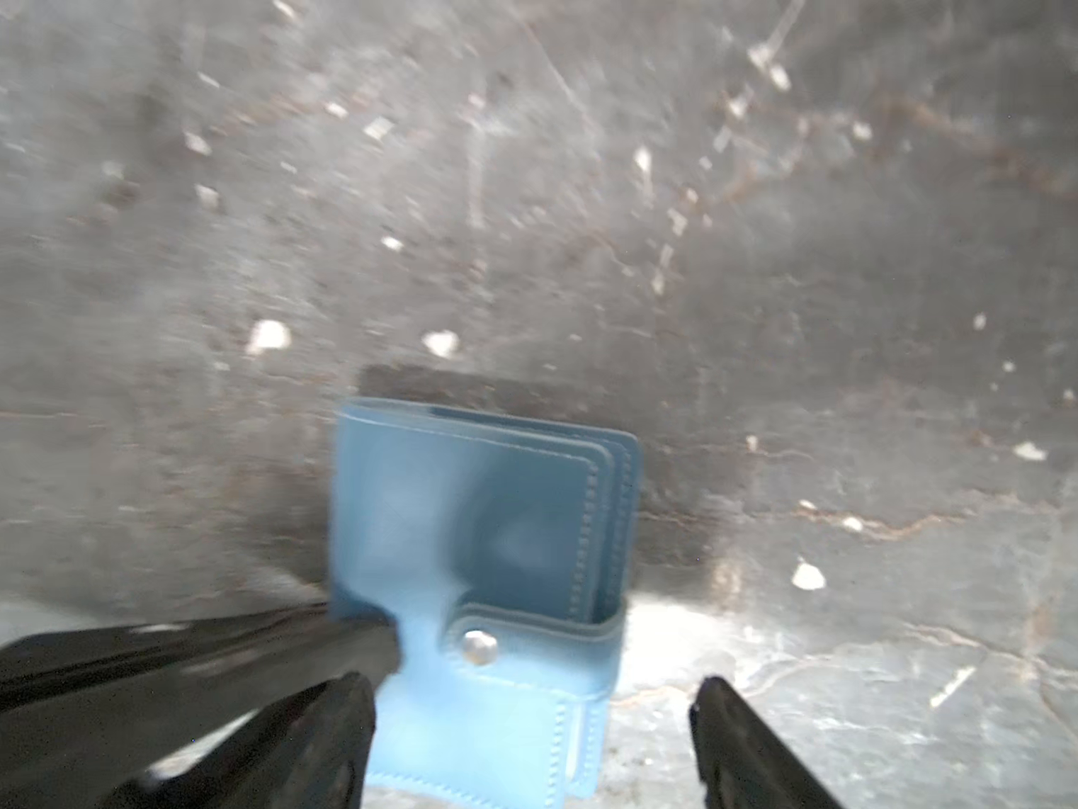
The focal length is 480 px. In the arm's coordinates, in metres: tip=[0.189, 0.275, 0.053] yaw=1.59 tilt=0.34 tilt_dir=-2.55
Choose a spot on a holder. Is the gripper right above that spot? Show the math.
Holder: at (473, 516)
Spot straight below the gripper: (548, 627)
Gap right in the picture ≈ -0.020 m
Gap up in the picture ≈ 0.024 m
Picture right, in the arm's axes = (cos(yaw), sin(yaw)) = (cos(1.59), sin(1.59)) = (-0.019, 1.000)
Picture up, in the arm's axes = (-sin(yaw), cos(yaw)) = (-1.000, -0.019)
Move = gap right * picture right + gap up * picture up = -0.020 * (-0.019, 1.000) + 0.024 * (-1.000, -0.019) = (-0.024, -0.020) m
Target = tip + move = (0.189, 0.275) + (-0.024, -0.020) = (0.165, 0.255) m
Distance to move = sqrt((-0.024)^2 + (-0.020)^2) = 0.031 m
Lined up (within 0.02 m)? 0.031 >= 0.02, so no
